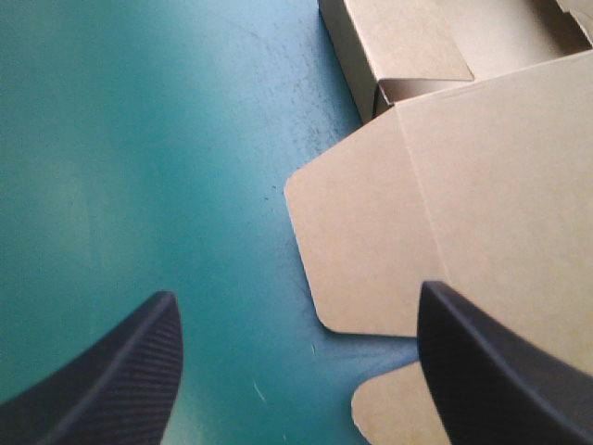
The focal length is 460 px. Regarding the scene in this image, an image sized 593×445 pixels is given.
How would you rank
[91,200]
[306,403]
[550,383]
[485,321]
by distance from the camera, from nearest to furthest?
[550,383] → [485,321] → [306,403] → [91,200]

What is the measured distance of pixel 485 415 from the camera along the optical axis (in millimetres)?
87

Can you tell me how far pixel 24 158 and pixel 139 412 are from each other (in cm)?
45.9

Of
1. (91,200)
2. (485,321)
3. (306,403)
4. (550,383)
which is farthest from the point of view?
(91,200)

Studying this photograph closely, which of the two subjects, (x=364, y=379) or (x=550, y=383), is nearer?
(x=550, y=383)

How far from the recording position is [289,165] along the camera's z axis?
440mm

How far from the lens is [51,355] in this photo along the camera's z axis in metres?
0.396

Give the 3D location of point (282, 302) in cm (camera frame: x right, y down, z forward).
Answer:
(-0.9, 8.8, 39.3)

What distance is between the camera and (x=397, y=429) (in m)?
0.348

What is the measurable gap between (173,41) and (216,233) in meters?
0.232

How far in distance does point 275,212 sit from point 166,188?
111mm

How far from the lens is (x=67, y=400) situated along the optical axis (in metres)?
0.072

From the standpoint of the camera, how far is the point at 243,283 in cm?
40.3

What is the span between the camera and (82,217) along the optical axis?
1.448 feet

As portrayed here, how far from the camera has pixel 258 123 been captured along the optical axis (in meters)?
0.460

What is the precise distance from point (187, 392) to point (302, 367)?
0.313 ft

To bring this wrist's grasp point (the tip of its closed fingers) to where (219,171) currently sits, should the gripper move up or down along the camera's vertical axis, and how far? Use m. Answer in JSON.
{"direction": "up", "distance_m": 0.059}

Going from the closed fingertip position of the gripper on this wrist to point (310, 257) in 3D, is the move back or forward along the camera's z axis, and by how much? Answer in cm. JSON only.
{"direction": "forward", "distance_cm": 27.6}

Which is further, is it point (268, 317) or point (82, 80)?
point (82, 80)

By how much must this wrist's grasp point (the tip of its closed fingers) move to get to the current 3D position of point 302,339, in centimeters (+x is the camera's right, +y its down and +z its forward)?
(0.6, 8.5, 26.0)

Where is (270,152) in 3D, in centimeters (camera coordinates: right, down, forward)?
(-2.2, -4.6, 44.7)

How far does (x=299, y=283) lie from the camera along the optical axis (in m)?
0.397

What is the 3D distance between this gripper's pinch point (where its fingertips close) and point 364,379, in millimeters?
274

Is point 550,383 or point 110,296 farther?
point 110,296

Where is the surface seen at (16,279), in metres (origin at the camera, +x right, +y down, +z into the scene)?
(-0.253, 0.073, 0.425)

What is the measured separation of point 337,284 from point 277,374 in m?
0.087

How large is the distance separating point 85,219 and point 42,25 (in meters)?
0.258
